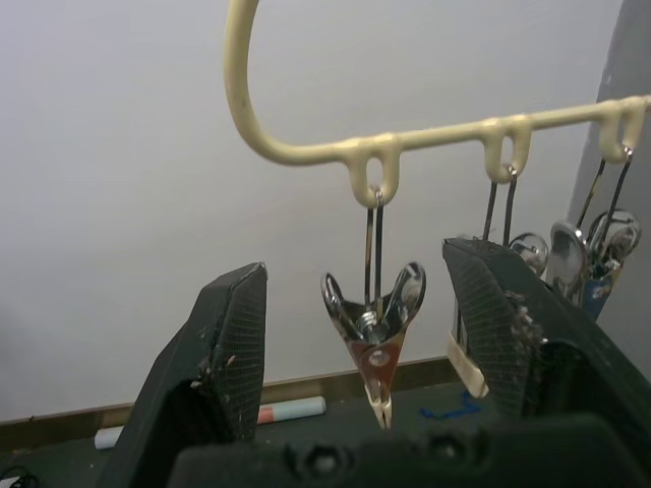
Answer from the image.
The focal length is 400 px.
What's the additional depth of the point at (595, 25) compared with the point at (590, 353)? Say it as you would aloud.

Five hundred forty millimetres.

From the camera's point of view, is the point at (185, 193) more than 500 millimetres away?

Yes.

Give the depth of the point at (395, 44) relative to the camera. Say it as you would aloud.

Five hundred sixty-two millimetres.

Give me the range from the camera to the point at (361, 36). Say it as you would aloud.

Five hundred fifty millimetres.

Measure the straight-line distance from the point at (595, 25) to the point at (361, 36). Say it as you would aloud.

Three hundred sixty-six millimetres.

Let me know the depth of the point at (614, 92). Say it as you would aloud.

Six hundred thirty-four millimetres.

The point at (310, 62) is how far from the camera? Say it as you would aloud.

Five hundred fifty-four millimetres.

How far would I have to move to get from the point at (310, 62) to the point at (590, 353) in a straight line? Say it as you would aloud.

Five hundred sixty-four millimetres.

